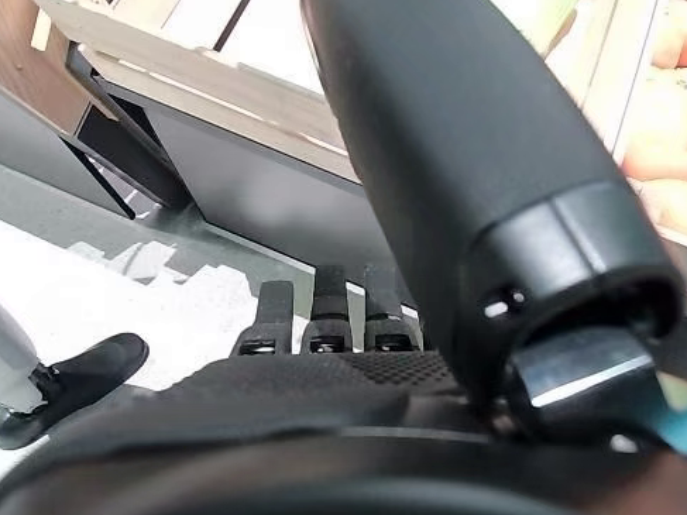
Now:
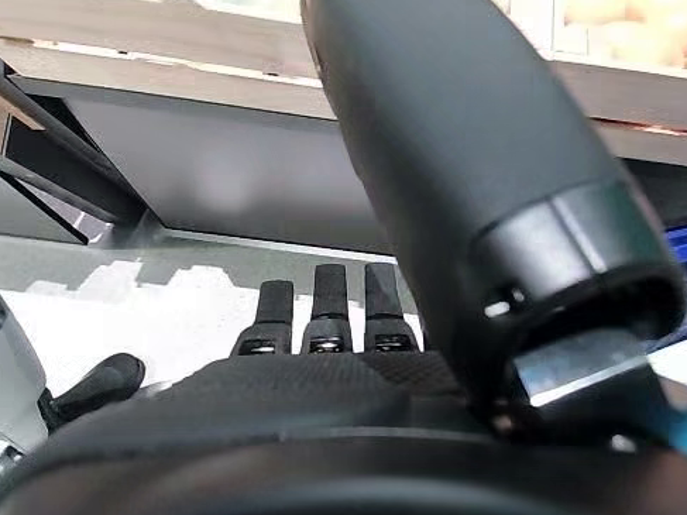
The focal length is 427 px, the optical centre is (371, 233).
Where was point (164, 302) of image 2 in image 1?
[185, 292]
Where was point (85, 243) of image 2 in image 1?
[131, 217]
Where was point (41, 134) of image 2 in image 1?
[114, 124]
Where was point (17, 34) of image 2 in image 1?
[107, 51]
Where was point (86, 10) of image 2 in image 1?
[169, 54]
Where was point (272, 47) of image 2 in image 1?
[329, 125]
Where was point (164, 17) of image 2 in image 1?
[236, 78]
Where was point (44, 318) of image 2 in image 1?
[76, 278]
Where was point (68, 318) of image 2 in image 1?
[97, 284]
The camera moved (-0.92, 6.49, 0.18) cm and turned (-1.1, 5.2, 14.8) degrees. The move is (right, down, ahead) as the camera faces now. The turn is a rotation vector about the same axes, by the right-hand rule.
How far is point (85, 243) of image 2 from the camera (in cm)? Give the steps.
Same point in image 1: (131, 217)
Lens distortion: small
With the camera's turn undone = (131, 217) rotated by (1.1, -5.2, -14.8) degrees = (81, 278)
Shift in y = 278 - 243 = 35 px
Pixels from centre = 278 - 233 = 45 px
Depth = (focal length × move down - pixels from centre × move ahead) / shift = (427 × 6.49 - 45 × 0.18) / 35 = (2771.23 - 8.1) / 35 = 2763.13 / 35 = 78.9 cm
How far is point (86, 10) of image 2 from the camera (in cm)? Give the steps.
Same point in image 1: (169, 54)
Lens distortion: small
With the camera's turn undone = (169, 54) rotated by (1.1, -5.2, -14.8) degrees = (74, 101)
Shift in y = 101 - 10 = 91 px
Pixels from centre = 101 - 233 = -132 px
Depth = (focal length × move down - pixels from centre × move ahead) / shift = (427 × 6.49 - (-132) × 0.18) / 91 = (2771.23 - (-23.76)) / 91 = 2794.99 / 91 = 30.7 cm
